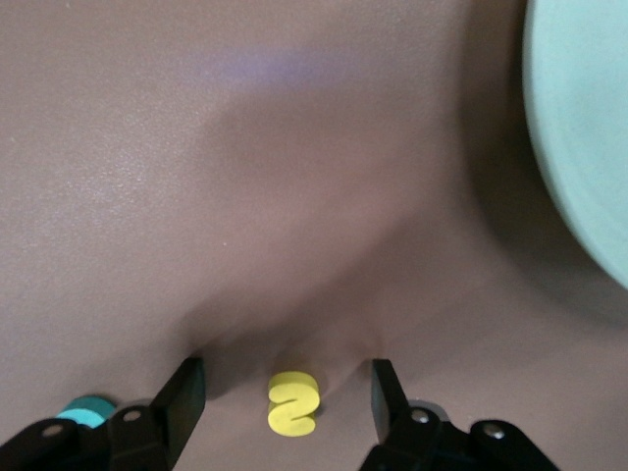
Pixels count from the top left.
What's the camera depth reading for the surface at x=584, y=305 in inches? roughly 5.9 in
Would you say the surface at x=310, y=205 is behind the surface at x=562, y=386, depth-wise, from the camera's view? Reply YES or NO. NO
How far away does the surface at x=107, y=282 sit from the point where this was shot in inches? roughly 5.5 in
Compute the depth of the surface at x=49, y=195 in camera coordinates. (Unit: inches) roughly 5.2 in
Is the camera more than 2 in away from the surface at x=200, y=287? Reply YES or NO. YES
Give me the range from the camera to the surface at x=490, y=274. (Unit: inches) roughly 5.8 in
